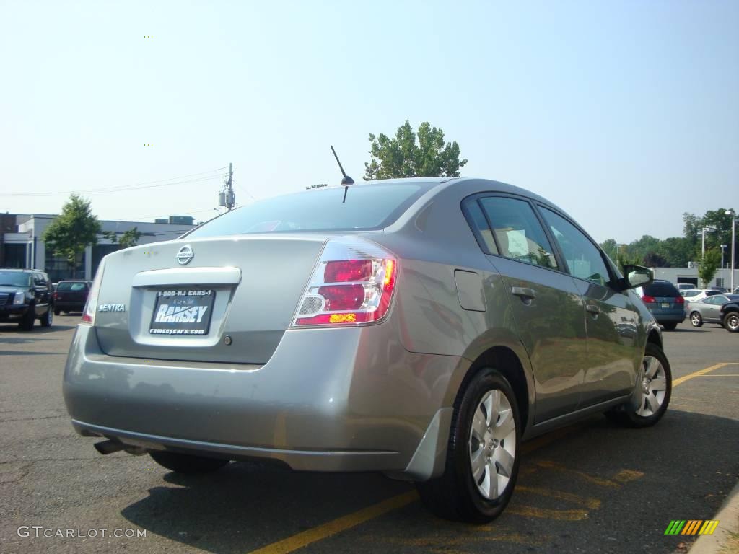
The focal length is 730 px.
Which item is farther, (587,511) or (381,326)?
(587,511)

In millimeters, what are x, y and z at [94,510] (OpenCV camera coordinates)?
(-1379, 1169, 3643)

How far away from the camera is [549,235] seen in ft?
15.3

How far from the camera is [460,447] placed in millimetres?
3188

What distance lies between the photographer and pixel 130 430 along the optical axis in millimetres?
3189

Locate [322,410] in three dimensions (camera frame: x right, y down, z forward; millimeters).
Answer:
(-179, 512, 2797)

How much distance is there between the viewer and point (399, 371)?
115 inches

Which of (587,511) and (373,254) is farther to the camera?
(587,511)

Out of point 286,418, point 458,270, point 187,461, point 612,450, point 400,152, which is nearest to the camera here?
point 286,418

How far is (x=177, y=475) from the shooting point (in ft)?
14.1

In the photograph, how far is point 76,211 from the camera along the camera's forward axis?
48.9 metres

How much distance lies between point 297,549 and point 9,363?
8944 millimetres

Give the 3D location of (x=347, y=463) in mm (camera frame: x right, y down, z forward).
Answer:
(-87, 734, 2859)

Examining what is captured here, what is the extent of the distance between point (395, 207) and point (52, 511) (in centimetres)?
228

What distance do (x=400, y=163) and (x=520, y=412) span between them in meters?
59.7

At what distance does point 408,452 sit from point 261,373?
69 cm

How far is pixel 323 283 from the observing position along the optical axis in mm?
2969

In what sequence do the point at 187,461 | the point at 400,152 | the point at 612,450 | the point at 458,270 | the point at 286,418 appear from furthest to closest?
the point at 400,152
the point at 612,450
the point at 187,461
the point at 458,270
the point at 286,418

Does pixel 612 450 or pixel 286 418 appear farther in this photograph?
pixel 612 450

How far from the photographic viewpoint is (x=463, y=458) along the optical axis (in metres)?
3.20

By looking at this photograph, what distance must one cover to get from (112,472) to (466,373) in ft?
7.82

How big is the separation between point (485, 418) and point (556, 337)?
91 cm

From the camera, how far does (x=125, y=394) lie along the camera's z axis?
10.5ft
